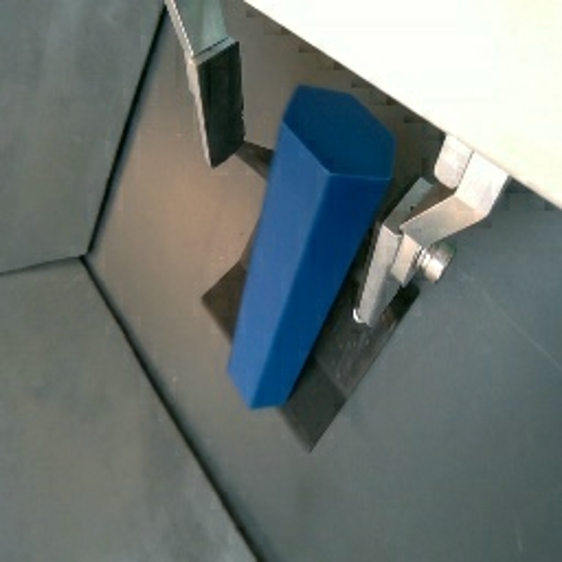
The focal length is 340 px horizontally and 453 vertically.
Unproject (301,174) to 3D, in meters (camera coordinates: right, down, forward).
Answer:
(0.010, -0.030, 0.129)

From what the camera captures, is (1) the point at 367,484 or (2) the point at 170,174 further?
(2) the point at 170,174

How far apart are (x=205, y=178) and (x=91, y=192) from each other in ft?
0.487

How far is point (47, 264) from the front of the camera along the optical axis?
1.324 feet

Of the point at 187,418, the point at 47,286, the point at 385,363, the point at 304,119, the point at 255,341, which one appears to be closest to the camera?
the point at 304,119

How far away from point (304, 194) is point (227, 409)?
225mm

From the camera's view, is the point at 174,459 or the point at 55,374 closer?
the point at 174,459

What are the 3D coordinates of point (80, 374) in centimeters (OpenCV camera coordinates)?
(-20.5, 7.4, 35.8)

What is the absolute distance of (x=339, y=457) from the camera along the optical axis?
0.867ft

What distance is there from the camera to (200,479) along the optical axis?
0.324 metres

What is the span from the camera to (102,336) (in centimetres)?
37.2

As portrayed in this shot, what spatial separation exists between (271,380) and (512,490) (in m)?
0.156

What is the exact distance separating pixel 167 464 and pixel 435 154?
11.91 inches

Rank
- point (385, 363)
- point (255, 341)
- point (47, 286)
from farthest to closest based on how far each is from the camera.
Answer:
point (47, 286), point (385, 363), point (255, 341)

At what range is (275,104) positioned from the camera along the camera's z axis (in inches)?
10.48

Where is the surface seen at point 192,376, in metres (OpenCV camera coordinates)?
(-0.081, 0.071, 0.337)

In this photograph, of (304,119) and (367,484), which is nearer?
(304,119)

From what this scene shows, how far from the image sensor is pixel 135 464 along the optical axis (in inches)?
12.90

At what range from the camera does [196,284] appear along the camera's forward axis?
323 millimetres

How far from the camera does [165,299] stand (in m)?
0.346

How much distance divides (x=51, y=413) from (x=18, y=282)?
0.443 feet

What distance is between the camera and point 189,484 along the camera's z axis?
12.69 inches

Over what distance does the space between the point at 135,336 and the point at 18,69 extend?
0.219 m
